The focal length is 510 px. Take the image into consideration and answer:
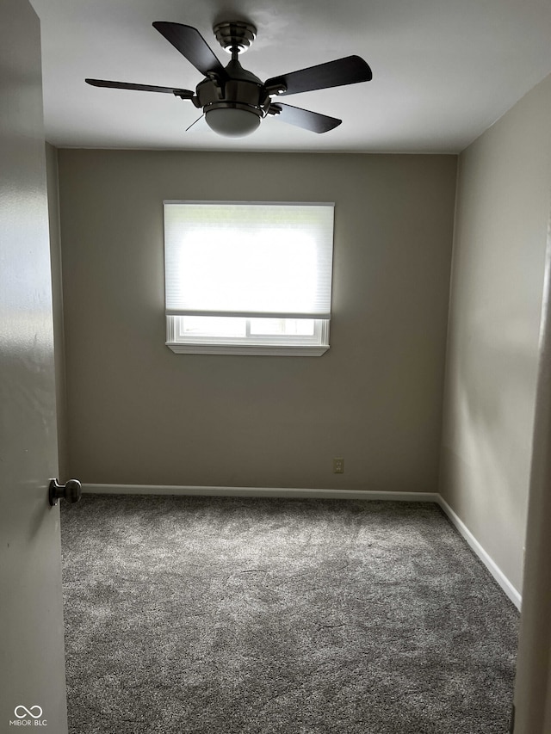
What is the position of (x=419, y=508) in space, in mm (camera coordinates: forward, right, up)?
(3744, 1061, -1045)

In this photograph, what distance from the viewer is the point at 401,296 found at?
371 cm

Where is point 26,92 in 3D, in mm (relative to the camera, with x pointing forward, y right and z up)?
(1032, -506, 557)

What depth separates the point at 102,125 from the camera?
10.2 ft

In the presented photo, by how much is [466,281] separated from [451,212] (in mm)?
587

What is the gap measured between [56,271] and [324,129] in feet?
7.55

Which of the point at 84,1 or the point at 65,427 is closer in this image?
the point at 84,1

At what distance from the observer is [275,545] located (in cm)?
315

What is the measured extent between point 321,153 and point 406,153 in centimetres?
60

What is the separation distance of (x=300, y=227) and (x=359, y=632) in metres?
2.58

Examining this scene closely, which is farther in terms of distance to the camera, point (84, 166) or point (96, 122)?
point (84, 166)

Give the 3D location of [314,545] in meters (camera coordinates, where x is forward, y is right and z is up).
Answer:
(3.16, 0.24, -1.11)

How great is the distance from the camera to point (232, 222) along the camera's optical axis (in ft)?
11.9

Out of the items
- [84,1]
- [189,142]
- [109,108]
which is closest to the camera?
[84,1]

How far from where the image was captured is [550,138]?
7.64 feet

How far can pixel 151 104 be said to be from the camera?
2.73 metres

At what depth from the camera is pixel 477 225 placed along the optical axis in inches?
126

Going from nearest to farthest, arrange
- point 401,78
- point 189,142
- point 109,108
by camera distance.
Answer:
point 401,78 → point 109,108 → point 189,142

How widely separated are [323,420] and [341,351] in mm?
539

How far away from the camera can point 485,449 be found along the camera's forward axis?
119 inches

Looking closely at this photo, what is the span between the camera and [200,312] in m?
3.70

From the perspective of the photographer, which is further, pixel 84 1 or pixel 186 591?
pixel 186 591

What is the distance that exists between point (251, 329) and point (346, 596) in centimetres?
195
